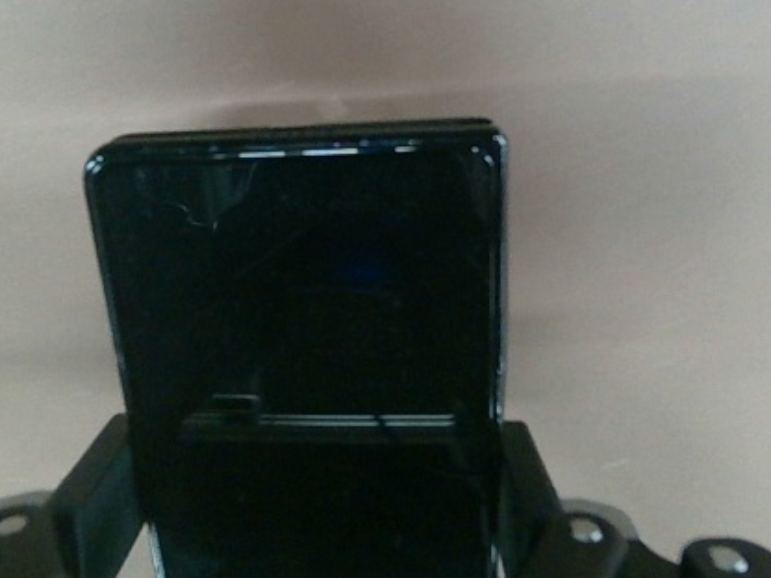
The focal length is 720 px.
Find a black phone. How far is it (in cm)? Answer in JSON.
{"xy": [304, 276], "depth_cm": 12.5}
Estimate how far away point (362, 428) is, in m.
0.133
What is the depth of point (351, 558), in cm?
14.1
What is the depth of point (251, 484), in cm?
13.7
